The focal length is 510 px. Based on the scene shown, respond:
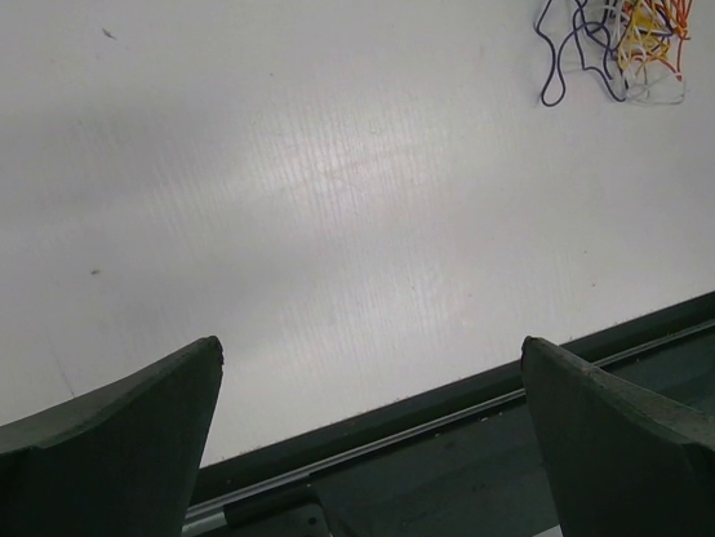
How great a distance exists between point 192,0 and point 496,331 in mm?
294

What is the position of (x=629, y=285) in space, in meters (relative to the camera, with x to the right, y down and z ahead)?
(0.224, 0.014, 0.408)

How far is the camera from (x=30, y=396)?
12.08 inches

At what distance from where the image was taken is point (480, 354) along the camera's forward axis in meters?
0.38

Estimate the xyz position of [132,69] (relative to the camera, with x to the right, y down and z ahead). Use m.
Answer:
(-0.126, -0.111, 0.290)

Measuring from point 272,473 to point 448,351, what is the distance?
0.15 metres

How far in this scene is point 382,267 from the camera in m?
0.35

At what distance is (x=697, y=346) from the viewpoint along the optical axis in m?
0.44

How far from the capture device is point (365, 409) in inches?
14.41

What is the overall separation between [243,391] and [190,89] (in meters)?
0.19

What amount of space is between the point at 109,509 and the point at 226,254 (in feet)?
0.80

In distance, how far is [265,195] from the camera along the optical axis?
320 millimetres

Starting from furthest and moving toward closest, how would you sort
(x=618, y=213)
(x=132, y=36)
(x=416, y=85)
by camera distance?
1. (x=618, y=213)
2. (x=416, y=85)
3. (x=132, y=36)

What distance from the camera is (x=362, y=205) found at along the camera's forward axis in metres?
0.34

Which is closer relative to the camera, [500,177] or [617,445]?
[617,445]

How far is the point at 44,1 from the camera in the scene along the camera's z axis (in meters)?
0.27

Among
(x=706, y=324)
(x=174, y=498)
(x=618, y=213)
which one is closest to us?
(x=174, y=498)

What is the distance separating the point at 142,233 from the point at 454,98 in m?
0.22

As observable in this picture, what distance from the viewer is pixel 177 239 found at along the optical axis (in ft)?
1.02

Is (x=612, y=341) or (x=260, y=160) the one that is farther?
(x=612, y=341)

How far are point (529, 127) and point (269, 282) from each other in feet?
0.69

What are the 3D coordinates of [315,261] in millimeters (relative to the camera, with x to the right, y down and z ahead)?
(-27, -5, 336)

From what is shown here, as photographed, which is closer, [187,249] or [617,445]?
[617,445]
